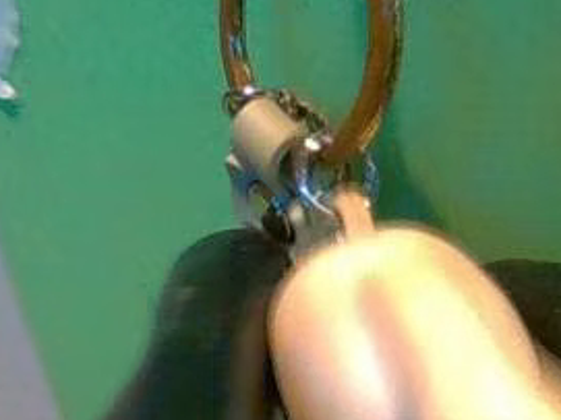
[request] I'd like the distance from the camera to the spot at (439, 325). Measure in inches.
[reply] 2.9 inches or so.
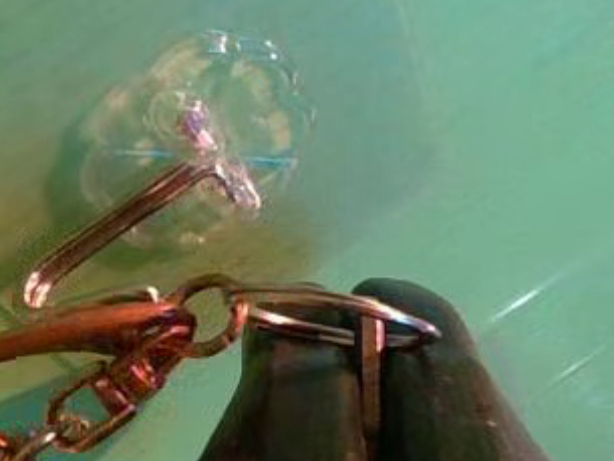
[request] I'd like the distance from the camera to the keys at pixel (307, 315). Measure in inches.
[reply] 3.6 inches or so.
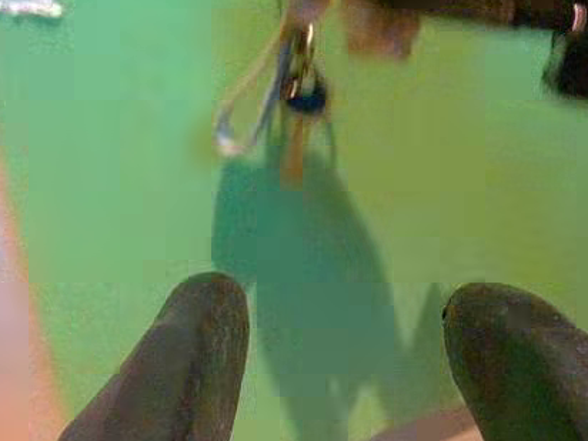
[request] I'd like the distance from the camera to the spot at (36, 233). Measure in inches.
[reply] 7.9 inches or so.
